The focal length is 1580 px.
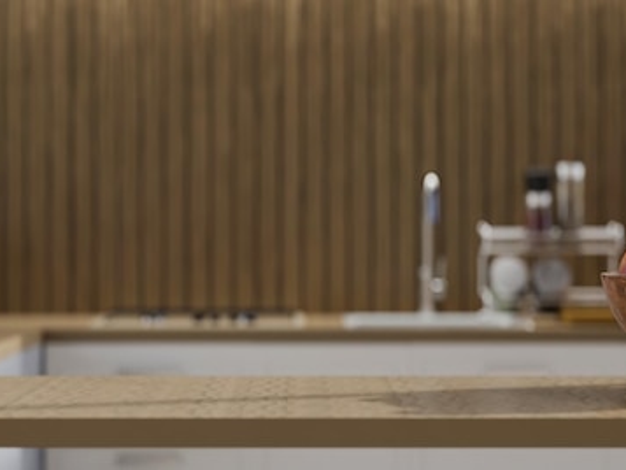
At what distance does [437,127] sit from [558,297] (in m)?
0.62

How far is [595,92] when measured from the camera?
14.7 ft

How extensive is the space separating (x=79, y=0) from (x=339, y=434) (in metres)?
3.00

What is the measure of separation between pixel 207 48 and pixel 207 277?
65 cm

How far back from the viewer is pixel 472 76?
14.7 feet

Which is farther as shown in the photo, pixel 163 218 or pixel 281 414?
pixel 163 218

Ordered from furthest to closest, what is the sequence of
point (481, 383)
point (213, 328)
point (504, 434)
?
point (213, 328)
point (481, 383)
point (504, 434)

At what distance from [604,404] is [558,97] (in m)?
2.71

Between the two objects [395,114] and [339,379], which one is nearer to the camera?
[339,379]

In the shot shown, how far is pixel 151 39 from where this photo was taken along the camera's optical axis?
449 cm

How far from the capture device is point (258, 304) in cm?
451

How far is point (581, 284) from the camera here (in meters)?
4.51

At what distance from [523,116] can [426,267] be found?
1.71ft

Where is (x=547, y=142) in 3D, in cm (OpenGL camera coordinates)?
(67, 26, -449)

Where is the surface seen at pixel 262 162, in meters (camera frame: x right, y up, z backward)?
(-0.14, 0.21, -4.50)

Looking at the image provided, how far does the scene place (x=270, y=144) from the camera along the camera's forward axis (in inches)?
177

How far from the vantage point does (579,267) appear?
451 cm

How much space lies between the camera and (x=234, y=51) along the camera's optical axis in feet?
14.7

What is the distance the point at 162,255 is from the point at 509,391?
2.61m

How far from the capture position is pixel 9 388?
2045 mm

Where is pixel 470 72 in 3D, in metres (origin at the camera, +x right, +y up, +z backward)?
(0.45, 0.46, -4.49)

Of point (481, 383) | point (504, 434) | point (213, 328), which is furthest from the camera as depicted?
point (213, 328)

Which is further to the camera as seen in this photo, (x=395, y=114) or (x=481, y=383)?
(x=395, y=114)
